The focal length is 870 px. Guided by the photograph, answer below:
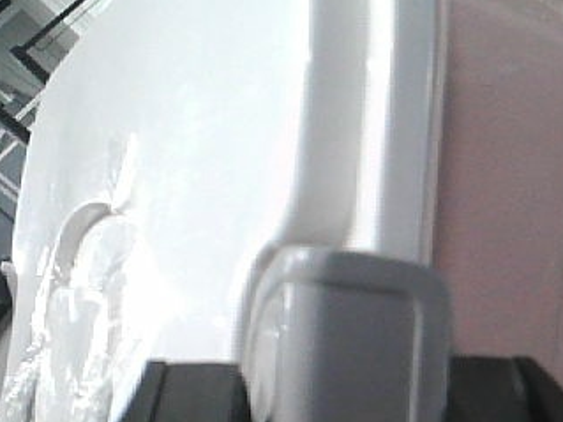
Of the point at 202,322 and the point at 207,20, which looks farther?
the point at 207,20

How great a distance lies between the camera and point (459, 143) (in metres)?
0.124

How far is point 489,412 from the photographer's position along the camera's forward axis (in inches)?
3.67

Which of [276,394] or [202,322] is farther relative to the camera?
[202,322]

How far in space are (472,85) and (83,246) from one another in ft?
0.402

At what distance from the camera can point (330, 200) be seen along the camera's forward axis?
0.377ft

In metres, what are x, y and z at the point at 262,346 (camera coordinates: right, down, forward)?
(-0.002, 0.016, 0.105)

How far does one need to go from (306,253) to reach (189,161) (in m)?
0.067

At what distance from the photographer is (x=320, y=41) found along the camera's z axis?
0.408ft

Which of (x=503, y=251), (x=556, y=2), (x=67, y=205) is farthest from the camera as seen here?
(x=67, y=205)

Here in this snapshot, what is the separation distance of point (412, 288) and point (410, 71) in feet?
0.115

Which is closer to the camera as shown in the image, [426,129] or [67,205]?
[426,129]

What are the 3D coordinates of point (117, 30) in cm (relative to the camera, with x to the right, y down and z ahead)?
(-4.7, -5.1, 25.1)

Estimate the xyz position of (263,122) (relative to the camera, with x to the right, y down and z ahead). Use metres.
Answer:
(-0.003, -0.013, 0.132)

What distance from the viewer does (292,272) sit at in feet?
0.332

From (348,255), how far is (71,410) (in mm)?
123

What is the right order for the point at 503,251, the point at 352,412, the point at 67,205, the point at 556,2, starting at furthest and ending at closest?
the point at 67,205 > the point at 556,2 > the point at 503,251 > the point at 352,412

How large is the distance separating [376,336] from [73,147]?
184 mm

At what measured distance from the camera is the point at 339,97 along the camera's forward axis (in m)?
0.120

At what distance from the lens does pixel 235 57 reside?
15.4cm

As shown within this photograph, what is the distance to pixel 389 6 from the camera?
12.4 centimetres

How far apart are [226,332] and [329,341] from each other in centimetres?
3.2

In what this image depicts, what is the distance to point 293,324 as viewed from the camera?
9.9cm
